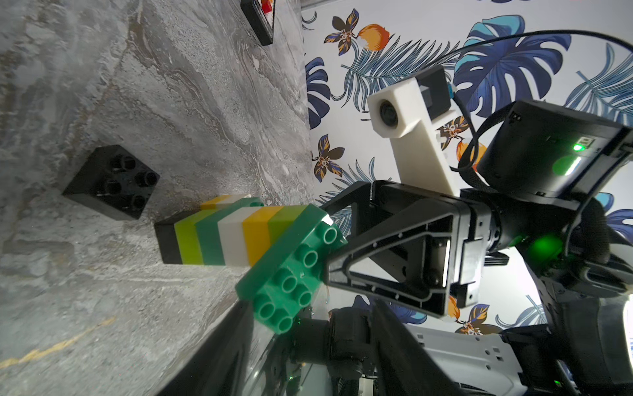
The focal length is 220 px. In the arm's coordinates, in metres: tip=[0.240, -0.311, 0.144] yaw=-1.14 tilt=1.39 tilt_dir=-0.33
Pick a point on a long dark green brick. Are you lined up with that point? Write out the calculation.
Long dark green brick: pixel (291, 271)
Where the gripper would land if lowered vertically: (88, 301)
Offset right in the image ≈ 0.015 m
Offset up in the image ≈ 0.015 m
Image right, in the arm's axes = (cos(yaw), sin(yaw)) = (cos(-1.14), sin(-1.14)) = (0.418, -0.909)
Image up, in the arm's axes = (-sin(yaw), cos(yaw)) = (0.909, 0.418)
Move = offset right · image right + offset up · image up = 0.015 · (0.418, -0.909) + 0.015 · (0.909, 0.418) = (0.020, -0.007) m
Target = tip + move = (0.240, -0.311) + (0.020, -0.007) = (0.260, -0.318) m
Distance to move = √(0.020² + (-0.007)²) = 0.021 m
Lined up (within 0.02 m)? 0.021 ≥ 0.02, so no
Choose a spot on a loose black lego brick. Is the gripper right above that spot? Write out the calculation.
Loose black lego brick: pixel (111, 182)
Where the gripper would land if lowered vertically: (88, 301)
Offset right in the image ≈ -0.018 m, ignoring height (the point only appears right of the landing spot because of the viewpoint)
Offset up in the image ≈ 0.060 m
Image right, in the arm's axes = (cos(yaw), sin(yaw)) = (cos(-1.14), sin(-1.14)) = (0.418, -0.909)
Image up, in the arm's axes = (-sin(yaw), cos(yaw)) = (0.909, 0.418)
Move = offset right · image right + offset up · image up = -0.018 · (0.418, -0.909) + 0.060 · (0.909, 0.418) = (0.047, 0.041) m
Target = tip + move = (0.240, -0.311) + (0.047, 0.041) = (0.287, -0.270) m
Distance to move = √(0.047² + 0.041²) = 0.062 m
Lined up (within 0.02 m)? 0.062 ≥ 0.02, so no
